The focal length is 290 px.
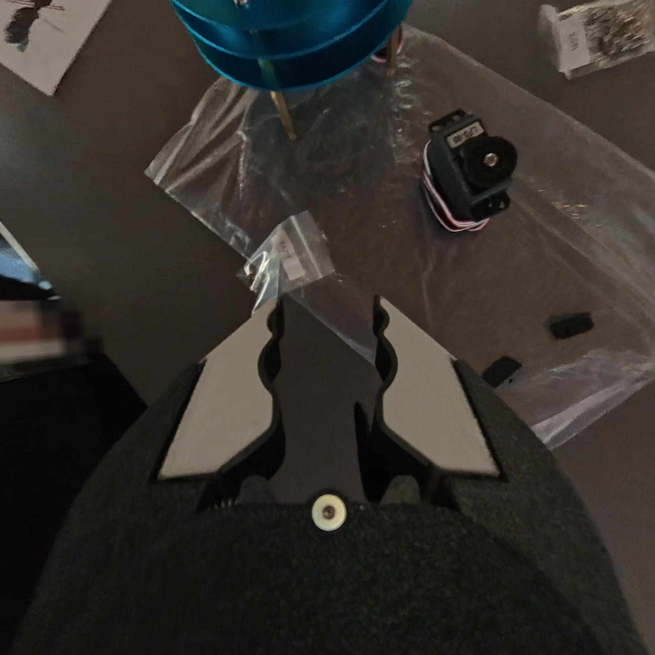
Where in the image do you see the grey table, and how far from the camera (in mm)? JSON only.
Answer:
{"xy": [101, 209], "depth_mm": 208}

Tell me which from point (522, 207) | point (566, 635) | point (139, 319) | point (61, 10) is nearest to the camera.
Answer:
point (566, 635)

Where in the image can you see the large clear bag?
(471, 283)

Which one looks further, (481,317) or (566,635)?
(481,317)

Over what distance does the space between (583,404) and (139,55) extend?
365 mm

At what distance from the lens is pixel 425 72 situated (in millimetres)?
175

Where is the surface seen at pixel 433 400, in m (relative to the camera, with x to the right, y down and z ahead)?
(0.029, 0.020, 0.078)

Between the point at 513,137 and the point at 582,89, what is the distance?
0.044 m

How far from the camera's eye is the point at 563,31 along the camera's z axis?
0.163 m

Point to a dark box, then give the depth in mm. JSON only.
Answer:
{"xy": [46, 412], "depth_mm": 185}

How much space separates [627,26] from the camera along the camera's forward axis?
0.515 feet

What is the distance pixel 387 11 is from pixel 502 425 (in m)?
0.174

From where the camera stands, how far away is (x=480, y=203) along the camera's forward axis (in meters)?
0.135

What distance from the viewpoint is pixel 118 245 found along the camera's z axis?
0.670ft

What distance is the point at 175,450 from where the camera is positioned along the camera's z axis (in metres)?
0.066

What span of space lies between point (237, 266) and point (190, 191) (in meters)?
0.063

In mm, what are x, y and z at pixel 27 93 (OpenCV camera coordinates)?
(-228, -179, 224)

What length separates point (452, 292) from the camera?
165mm

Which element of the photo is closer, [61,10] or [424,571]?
[424,571]

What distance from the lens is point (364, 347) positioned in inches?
6.77
